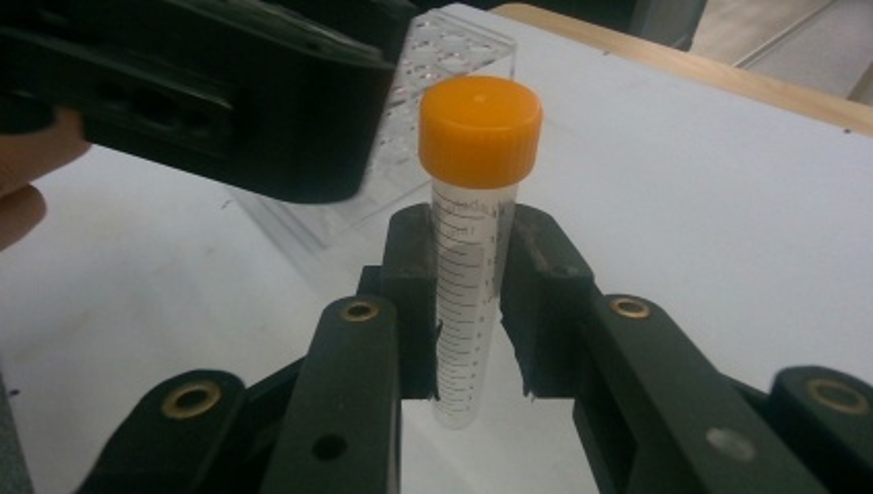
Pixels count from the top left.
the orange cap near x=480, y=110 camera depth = 2.5 in
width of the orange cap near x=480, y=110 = 0.7 in
